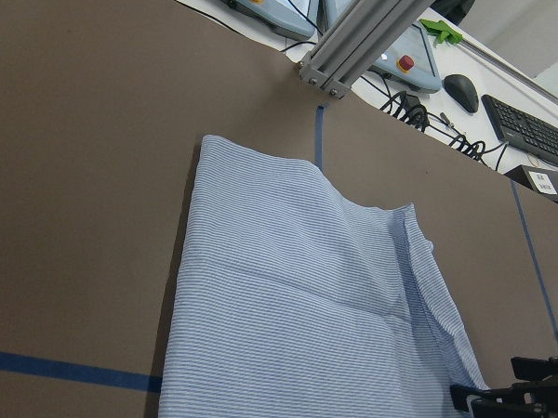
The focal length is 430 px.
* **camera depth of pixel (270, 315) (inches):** 14.0
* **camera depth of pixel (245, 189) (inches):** 16.1
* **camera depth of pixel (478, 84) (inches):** 44.7
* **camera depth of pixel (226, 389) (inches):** 12.2
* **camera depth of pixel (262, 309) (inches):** 14.0
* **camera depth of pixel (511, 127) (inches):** 42.0
